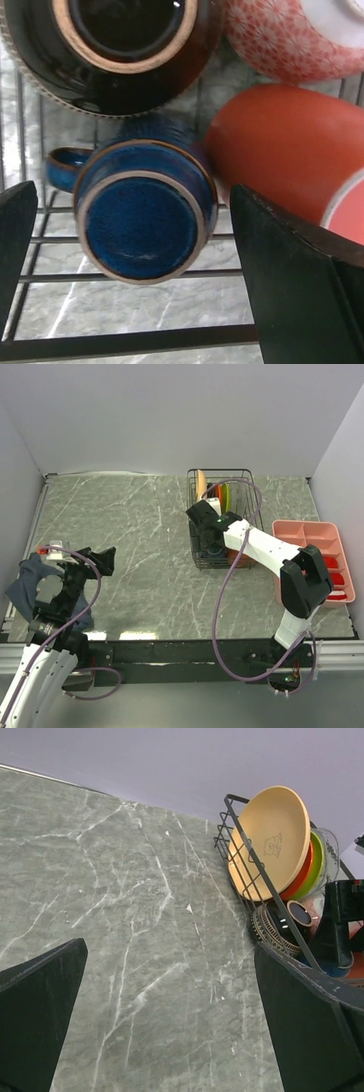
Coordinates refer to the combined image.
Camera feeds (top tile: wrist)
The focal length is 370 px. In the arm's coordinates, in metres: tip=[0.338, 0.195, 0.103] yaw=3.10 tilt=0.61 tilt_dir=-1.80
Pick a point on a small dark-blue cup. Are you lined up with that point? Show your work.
Small dark-blue cup: pixel (142, 223)
Spot straight below the gripper: (131, 192)
Error right in the image ≈ 0.002 m
Error up in the image ≈ -0.009 m
Image right, in the arm's axes = (cos(yaw), sin(yaw)) = (cos(3.10), sin(3.10)) = (-0.999, 0.042)
Image up, in the arm's axes = (-sin(yaw), cos(yaw)) = (-0.042, -0.999)
Move = error right × image right + error up × image up = 0.002 × (-0.999, 0.042) + (-0.009) × (-0.042, -0.999) = (-0.002, 0.009) m
New position = tip + move = (0.338, 0.195) + (-0.002, 0.009) = (0.336, 0.204) m
Length of the move = √((-0.002)² + 0.009²) = 0.009 m
Lined up (within 0.02 m)? 0.009 < 0.02, so yes
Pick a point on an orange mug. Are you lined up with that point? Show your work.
Orange mug: pixel (304, 162)
Spot straight below the gripper: (131, 192)
Error right in the image ≈ 0.064 m
Error up in the image ≈ 0.016 m
Image right, in the arm's axes = (cos(yaw), sin(yaw)) = (cos(3.10), sin(3.10)) = (-0.999, 0.042)
Image up, in the arm's axes = (-sin(yaw), cos(yaw)) = (-0.042, -0.999)
Move = error right × image right + error up × image up = 0.064 × (-0.999, 0.042) + 0.016 × (-0.042, -0.999) = (-0.065, -0.013) m
New position = tip + move = (0.338, 0.195) + (-0.065, -0.013) = (0.273, 0.182) m
Length of the move = √((-0.065)² + (-0.013)²) = 0.066 m
Lined up (within 0.02 m)? 0.066 ≥ 0.02, so no
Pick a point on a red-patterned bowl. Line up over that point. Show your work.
Red-patterned bowl: pixel (304, 9)
Spot straight below the gripper: (131, 192)
Error right in the image ≈ 0.080 m
Error up in the image ≈ 0.073 m
Image right, in the arm's axes = (cos(yaw), sin(yaw)) = (cos(3.10), sin(3.10)) = (-0.999, 0.042)
Image up, in the arm's axes = (-sin(yaw), cos(yaw)) = (-0.042, -0.999)
Move = error right × image right + error up × image up = 0.080 × (-0.999, 0.042) + 0.073 × (-0.042, -0.999) = (-0.083, -0.070) m
New position = tip + move = (0.338, 0.195) + (-0.083, -0.070) = (0.255, 0.125) m
Length of the move = √((-0.083)² + (-0.070)²) = 0.109 m
Lined up already (within 0.02 m)? 0.109 ≥ 0.02, so no
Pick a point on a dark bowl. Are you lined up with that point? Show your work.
Dark bowl: pixel (115, 9)
Spot straight below the gripper: (131, 192)
Error right in the image ≈ -0.005 m
Error up in the image ≈ 0.071 m
Image right, in the arm's axes = (cos(yaw), sin(yaw)) = (cos(3.10), sin(3.10)) = (-0.999, 0.042)
Image up, in the arm's axes = (-sin(yaw), cos(yaw)) = (-0.042, -0.999)
Move = error right × image right + error up × image up = -0.005 × (-0.999, 0.042) + 0.071 × (-0.042, -0.999) = (0.002, -0.071) m
New position = tip + move = (0.338, 0.195) + (0.002, -0.071) = (0.340, 0.124) m
Length of the move = √(0.002² + (-0.071)²) = 0.071 m
Lined up (within 0.02 m)? 0.071 ≥ 0.02, so no
